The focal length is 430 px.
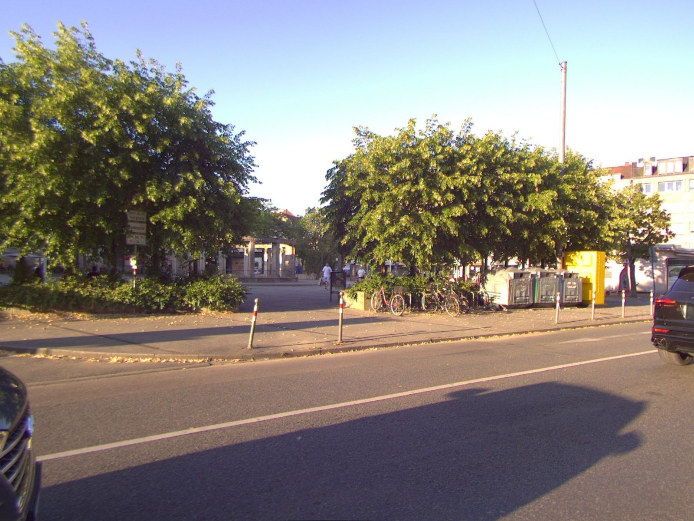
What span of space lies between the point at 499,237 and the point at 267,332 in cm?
1174

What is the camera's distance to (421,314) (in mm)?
13759

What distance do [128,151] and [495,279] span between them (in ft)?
44.7

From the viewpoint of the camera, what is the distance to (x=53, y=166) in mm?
11319

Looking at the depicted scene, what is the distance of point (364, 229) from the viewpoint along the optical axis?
16.5m

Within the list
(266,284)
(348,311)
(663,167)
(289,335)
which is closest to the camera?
(289,335)

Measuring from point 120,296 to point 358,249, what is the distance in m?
8.29

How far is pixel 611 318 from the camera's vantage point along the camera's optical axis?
14.7 m

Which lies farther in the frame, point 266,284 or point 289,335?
point 266,284

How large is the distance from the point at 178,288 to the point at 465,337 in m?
8.81

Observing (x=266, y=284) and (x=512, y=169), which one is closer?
(x=512, y=169)

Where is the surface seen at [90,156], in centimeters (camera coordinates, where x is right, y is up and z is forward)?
(-725, 282, 1183)

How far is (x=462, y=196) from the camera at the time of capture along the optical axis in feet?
54.0

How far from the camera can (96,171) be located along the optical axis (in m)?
12.0

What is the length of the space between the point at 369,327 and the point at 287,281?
20.7 metres

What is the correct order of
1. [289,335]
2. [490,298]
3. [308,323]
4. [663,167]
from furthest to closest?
[663,167]
[490,298]
[308,323]
[289,335]

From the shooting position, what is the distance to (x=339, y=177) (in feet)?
54.0

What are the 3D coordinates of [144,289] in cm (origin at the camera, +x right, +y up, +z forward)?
(-625, -85, 1291)

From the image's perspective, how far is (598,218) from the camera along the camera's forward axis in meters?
20.4

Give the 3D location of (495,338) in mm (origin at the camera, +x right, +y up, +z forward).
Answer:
(3502, -1772, 10243)

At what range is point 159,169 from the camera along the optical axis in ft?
42.2

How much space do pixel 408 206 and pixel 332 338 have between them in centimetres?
787

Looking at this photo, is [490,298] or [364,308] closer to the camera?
[364,308]
